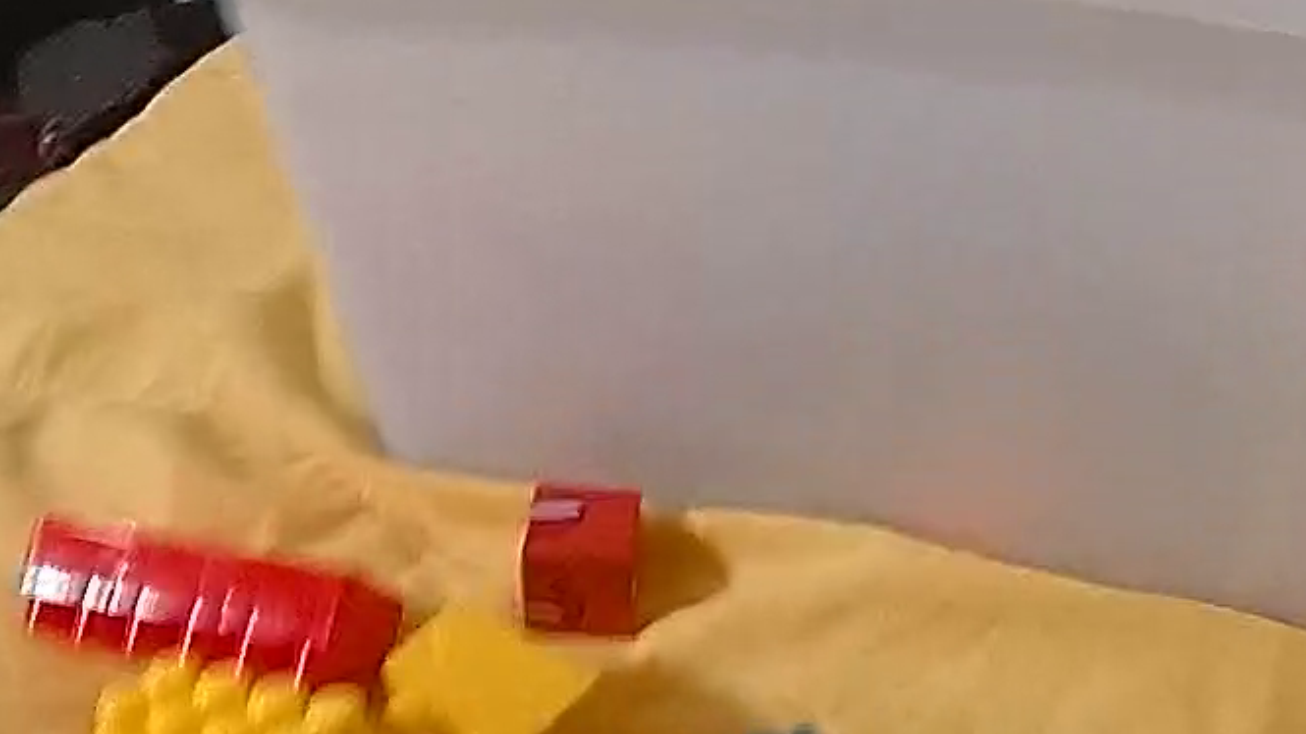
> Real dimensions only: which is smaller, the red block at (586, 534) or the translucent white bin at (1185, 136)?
The red block
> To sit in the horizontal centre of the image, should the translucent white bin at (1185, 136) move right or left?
Left
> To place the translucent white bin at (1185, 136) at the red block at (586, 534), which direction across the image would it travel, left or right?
Left
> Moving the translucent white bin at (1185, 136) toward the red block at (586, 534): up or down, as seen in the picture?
Down
